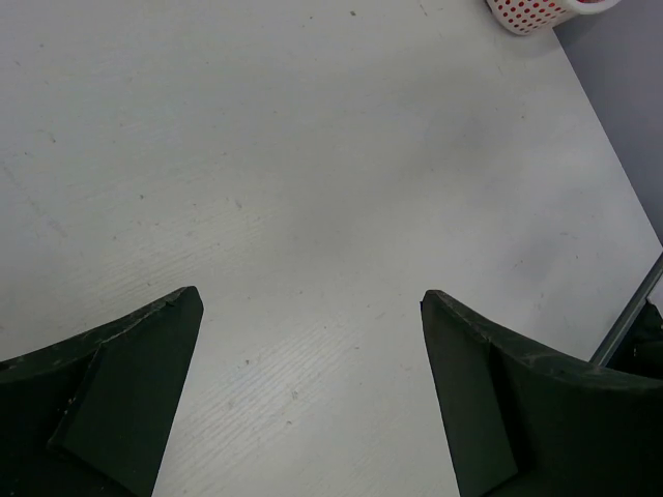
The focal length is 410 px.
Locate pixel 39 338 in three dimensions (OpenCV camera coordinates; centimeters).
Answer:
(-16.7, 5.1, 23.7)

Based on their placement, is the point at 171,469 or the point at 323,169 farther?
the point at 323,169

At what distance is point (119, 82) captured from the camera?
289mm

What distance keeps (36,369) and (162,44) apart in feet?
1.002

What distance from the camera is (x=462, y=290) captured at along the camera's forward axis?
1.354 ft

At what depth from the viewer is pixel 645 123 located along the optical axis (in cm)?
64.3

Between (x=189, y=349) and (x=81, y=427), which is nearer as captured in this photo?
(x=81, y=427)

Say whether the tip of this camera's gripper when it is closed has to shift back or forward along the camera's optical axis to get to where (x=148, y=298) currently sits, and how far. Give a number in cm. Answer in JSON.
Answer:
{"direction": "forward", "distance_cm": 12.1}

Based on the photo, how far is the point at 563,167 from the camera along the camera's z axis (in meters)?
0.556

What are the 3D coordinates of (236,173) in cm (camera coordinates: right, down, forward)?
(-6.8, -6.2, 31.9)

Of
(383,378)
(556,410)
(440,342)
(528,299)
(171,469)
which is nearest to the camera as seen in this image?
(556,410)

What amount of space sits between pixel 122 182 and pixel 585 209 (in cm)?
57.8

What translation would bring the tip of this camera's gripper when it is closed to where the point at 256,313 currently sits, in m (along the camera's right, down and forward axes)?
(-0.045, 0.029, 0.155)

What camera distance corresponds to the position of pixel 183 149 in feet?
0.992

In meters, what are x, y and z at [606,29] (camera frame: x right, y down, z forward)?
(0.441, -0.347, 0.627)

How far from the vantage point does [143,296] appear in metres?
0.269

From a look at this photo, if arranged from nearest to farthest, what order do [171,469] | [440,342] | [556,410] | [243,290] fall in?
[556,410]
[440,342]
[171,469]
[243,290]

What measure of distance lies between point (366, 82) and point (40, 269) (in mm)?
324

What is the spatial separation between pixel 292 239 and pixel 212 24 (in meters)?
0.192

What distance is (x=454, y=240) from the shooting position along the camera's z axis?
1.383 feet

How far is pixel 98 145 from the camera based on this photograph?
27.4 cm

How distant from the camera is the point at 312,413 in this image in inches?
12.15

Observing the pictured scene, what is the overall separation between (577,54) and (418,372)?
62.6cm

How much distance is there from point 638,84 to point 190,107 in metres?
0.691

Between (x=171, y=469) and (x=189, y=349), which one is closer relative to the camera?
(x=189, y=349)

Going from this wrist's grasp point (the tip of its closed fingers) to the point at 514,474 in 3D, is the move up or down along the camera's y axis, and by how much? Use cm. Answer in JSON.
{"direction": "down", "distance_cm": 2.6}

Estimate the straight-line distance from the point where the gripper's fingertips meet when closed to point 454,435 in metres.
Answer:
0.065
